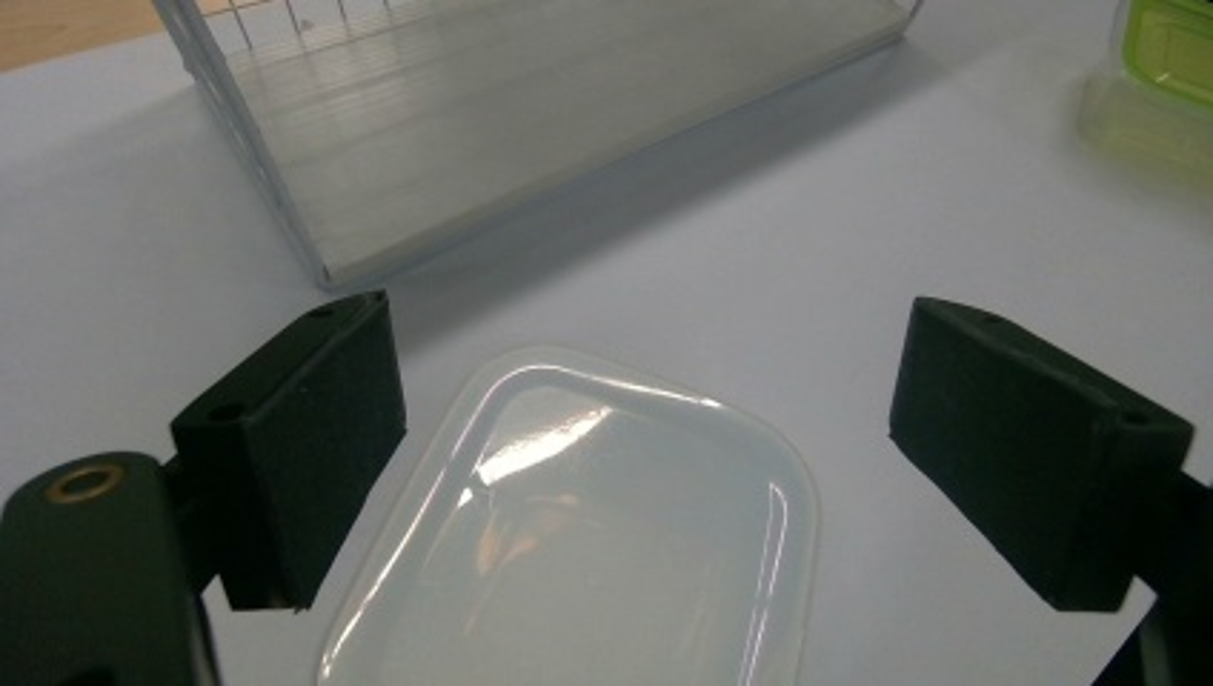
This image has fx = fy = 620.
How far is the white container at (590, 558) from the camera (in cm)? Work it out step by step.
True size ≈ 16.0 cm
Opposite edges: (393, 517), (816, 517)
Apparent size = 816 − 393 = 423 px
Depth = focal length × true size / apparent size = 620 × 16.0 / 423 = 23.5 cm
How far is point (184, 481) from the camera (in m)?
0.07
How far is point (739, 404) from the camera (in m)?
0.26
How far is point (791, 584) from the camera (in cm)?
22.8
